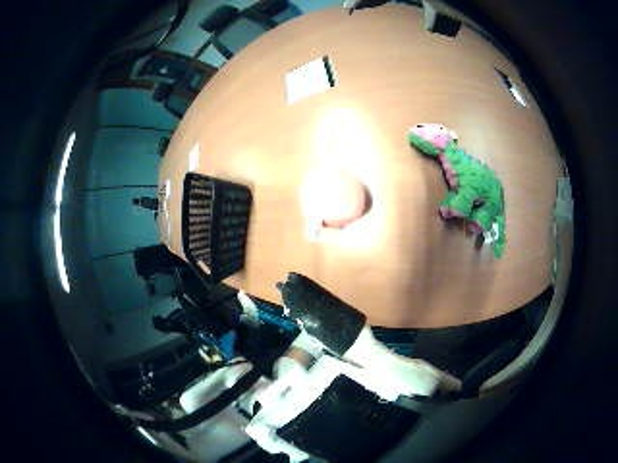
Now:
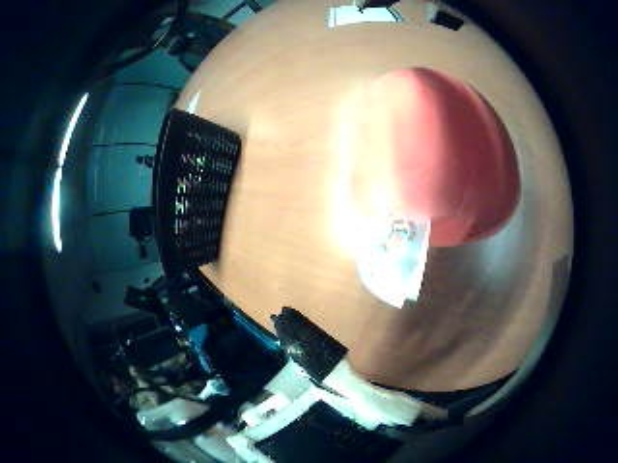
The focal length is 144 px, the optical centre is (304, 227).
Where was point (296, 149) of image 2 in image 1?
[284, 195]
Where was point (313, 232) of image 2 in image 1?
[300, 234]
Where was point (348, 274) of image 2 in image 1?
[320, 251]
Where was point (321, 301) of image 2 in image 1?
[311, 270]
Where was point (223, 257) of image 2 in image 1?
[247, 265]
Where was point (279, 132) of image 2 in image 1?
[274, 186]
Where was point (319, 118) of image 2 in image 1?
[293, 178]
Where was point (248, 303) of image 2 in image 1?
[269, 292]
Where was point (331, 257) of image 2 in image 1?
[310, 244]
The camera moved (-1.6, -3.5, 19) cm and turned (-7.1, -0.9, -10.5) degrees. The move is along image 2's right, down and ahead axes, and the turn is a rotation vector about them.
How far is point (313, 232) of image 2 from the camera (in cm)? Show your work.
Same point in image 1: (300, 234)
Lens distortion: small
Without the rotation = (300, 234) rotated by (7.1, 0.9, 10.5) degrees = (303, 216)
Parallax in y = 216 - 232 = -16 px
Pixels from centre = 216 - 227 = -11 px
Depth = (focal length · move down - pixels from centre · move ahead) / parallax = (144 · (-3.5) - (-11) · 19) / (-16) = (-504 - (-209)) / (-16) = -295 / (-16) = 18.4 cm
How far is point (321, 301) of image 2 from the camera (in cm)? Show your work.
Same point in image 1: (311, 270)
Lens distortion: too large to triangulate
Depth by eye ≈ 18.8 cm
